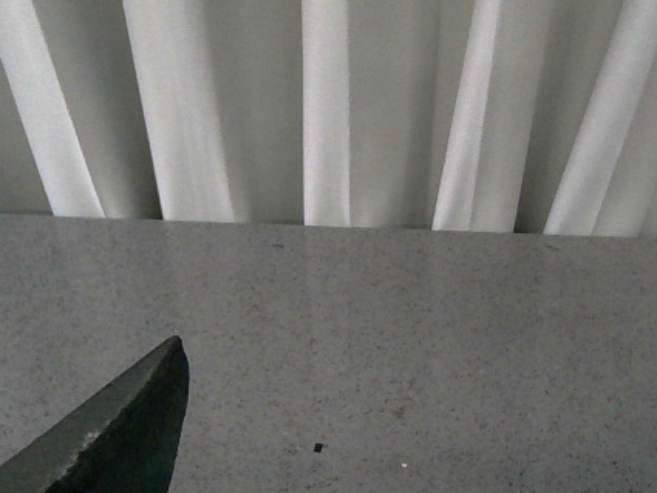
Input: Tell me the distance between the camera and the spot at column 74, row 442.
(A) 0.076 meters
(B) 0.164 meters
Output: A
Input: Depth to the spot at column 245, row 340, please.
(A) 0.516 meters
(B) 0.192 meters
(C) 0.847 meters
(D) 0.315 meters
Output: A
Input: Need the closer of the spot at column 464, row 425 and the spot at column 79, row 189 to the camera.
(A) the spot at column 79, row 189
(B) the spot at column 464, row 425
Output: B
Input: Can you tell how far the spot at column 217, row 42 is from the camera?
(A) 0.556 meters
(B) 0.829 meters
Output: A
